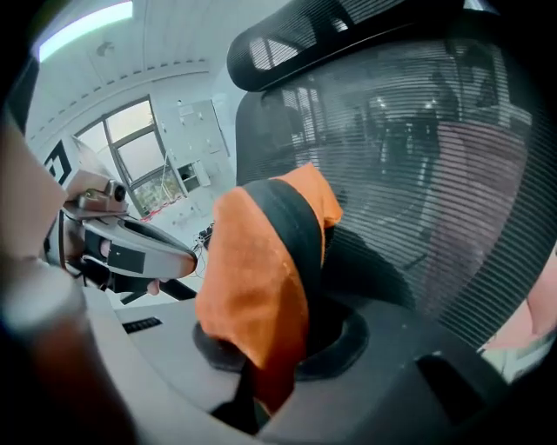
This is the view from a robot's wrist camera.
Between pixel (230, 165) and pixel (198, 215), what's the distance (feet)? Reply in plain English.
The straight-line distance between pixel (230, 165) and pixel (198, 215) is 3.4 feet.
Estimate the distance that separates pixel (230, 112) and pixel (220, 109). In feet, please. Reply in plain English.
In the real scene, pixel (230, 112) and pixel (220, 109) are separated by 0.7 feet, point to point.
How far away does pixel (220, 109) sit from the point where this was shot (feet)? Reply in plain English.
In this image, the depth of pixel (220, 109) is roughly 6.0 feet.
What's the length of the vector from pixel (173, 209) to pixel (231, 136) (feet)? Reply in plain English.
The straight-line distance between pixel (173, 209) and pixel (231, 136) is 5.2 feet.
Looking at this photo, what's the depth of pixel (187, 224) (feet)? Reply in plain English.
The estimated depth of pixel (187, 224) from the camera is 6.4 feet.
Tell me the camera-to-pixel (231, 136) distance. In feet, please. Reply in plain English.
The camera is separated from pixel (231, 136) by 6.7 feet.
